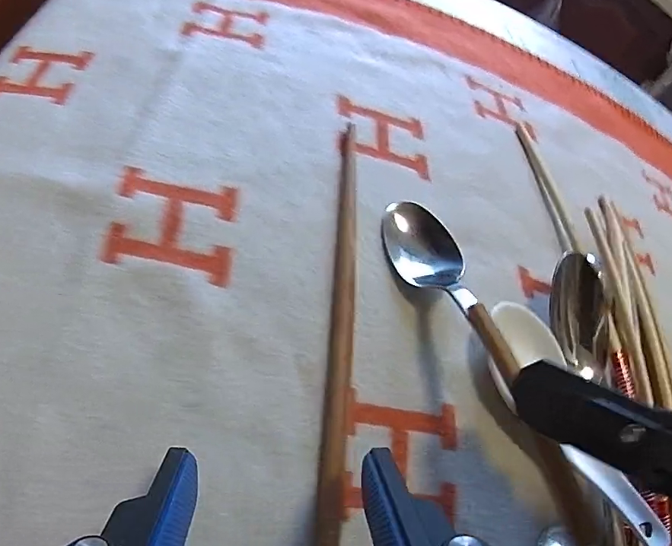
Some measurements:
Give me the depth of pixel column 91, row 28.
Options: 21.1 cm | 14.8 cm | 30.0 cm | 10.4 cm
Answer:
21.1 cm
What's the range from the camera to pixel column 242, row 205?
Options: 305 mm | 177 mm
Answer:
177 mm
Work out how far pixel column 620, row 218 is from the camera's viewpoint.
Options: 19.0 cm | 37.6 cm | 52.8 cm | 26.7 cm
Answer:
26.7 cm
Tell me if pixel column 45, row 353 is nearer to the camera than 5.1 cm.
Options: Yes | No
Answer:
No
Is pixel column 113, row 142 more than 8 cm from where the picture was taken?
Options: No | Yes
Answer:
Yes
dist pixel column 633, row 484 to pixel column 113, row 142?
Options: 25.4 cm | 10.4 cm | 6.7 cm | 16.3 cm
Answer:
25.4 cm
